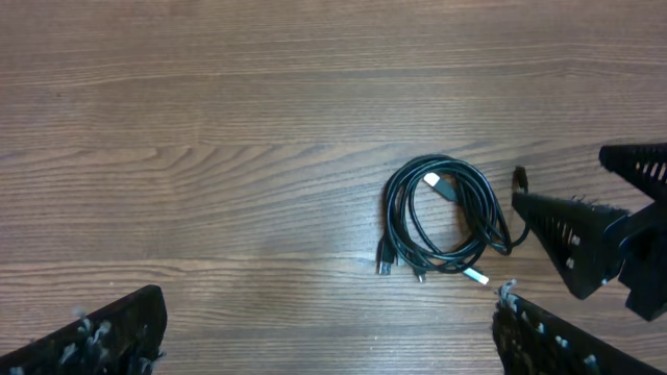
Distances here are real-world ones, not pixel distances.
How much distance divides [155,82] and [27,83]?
15.1cm

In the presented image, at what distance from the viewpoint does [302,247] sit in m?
0.355

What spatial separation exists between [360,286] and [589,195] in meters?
0.272

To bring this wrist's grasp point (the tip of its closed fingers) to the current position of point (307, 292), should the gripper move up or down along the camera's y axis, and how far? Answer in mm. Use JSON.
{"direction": "down", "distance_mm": 72}

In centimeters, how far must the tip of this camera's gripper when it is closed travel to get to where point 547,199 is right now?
20.0

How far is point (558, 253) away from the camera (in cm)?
23.0

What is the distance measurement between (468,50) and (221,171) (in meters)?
0.325

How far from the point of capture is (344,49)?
40.8cm

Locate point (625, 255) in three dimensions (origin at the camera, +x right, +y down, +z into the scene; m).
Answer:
(0.165, 0.038, 0.190)

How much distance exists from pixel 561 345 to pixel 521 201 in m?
0.207

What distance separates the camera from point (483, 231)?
12.91 inches

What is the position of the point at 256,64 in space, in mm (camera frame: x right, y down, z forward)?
(-93, -148, 402)

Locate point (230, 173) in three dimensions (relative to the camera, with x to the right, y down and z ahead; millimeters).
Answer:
(-114, -16, 372)

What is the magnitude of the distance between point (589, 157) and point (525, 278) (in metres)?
0.160

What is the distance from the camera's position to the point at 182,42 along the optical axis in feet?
1.341

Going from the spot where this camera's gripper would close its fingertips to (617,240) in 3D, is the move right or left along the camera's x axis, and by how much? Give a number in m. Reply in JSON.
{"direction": "right", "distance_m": 0.154}

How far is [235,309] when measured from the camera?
340mm

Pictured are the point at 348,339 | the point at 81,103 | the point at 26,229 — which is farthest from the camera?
the point at 81,103

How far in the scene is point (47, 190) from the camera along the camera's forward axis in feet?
1.202

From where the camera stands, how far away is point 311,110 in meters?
0.390

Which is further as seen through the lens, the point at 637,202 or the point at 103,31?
the point at 103,31

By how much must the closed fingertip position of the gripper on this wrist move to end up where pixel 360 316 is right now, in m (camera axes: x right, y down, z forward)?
(0.027, 0.095, 0.245)

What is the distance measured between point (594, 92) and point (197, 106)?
1.534ft

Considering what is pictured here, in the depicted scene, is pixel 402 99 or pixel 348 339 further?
pixel 402 99

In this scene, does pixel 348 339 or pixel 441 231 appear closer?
pixel 348 339

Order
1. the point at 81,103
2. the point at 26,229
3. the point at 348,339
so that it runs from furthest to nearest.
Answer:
1. the point at 81,103
2. the point at 26,229
3. the point at 348,339

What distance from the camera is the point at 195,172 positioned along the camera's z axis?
0.372 meters
